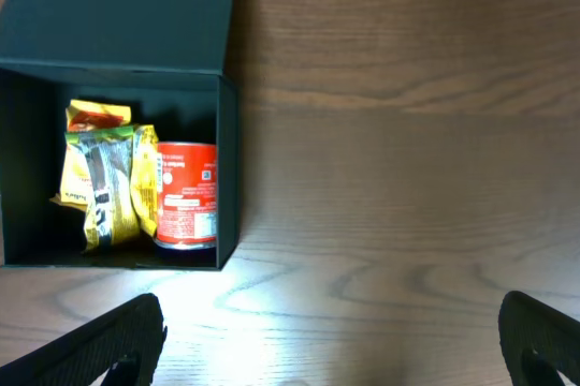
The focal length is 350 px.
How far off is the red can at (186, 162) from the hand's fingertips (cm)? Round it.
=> approx 28 centimeters
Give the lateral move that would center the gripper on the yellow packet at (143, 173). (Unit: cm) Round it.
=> Roughly 18 centimeters left for the yellow packet at (143, 173).
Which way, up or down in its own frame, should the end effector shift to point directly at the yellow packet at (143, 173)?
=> To aim directly at the yellow packet at (143, 173), the end effector must shift, in its own frame, down.
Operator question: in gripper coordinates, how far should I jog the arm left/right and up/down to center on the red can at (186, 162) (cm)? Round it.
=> The alignment correction needed for the red can at (186, 162) in the end effector's frame is 13 centimeters left and 4 centimeters down.
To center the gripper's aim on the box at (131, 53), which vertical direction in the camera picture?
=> Head up to aim at the box.
